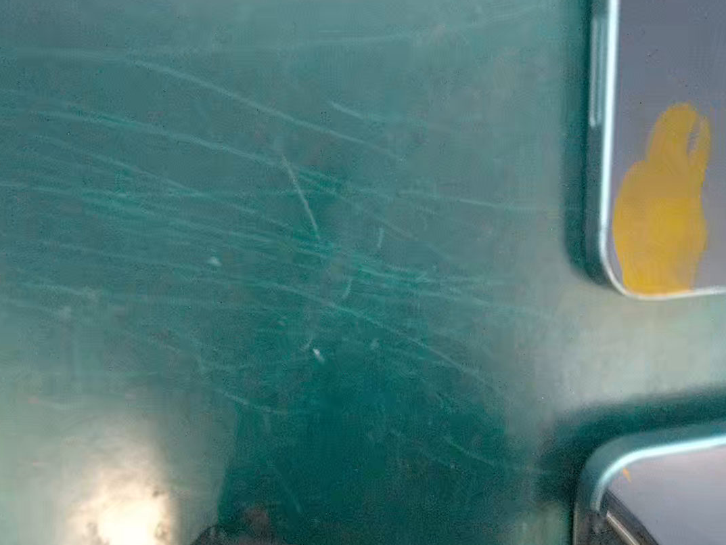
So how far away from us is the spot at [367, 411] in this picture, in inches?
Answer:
3.8 inches from the camera.
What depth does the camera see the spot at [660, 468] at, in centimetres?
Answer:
Maybe 9.8 centimetres.
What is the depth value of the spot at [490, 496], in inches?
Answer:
It's roughly 4.0 inches from the lens.
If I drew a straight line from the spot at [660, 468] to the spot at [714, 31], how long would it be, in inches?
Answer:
Around 3.4 inches, point to point.
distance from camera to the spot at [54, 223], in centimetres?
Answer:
Roughly 8.5 centimetres from the viewpoint.
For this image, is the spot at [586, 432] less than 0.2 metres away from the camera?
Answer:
yes
